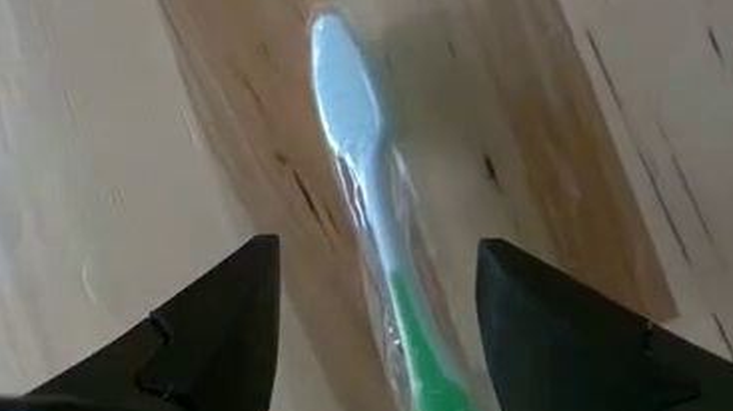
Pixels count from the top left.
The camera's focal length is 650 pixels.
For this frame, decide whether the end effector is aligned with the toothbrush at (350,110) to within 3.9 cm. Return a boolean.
true
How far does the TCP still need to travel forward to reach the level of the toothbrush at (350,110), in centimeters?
Only counting the approach direction, the toothbrush at (350,110) is forward of the fingertip plane by 3.6 cm.
